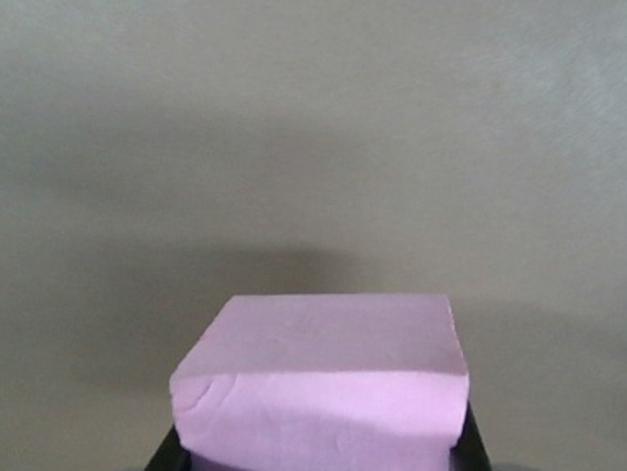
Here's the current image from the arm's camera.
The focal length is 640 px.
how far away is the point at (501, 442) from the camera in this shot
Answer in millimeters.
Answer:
~262 millimeters.
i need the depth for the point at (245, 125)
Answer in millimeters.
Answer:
~250 millimeters.
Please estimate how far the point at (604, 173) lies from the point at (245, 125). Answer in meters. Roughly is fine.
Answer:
~0.14 meters.
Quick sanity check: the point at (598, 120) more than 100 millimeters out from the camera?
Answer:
Yes.
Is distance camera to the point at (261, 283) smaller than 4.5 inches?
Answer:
No.
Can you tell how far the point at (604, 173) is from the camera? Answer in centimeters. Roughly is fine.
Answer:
~24 centimeters.
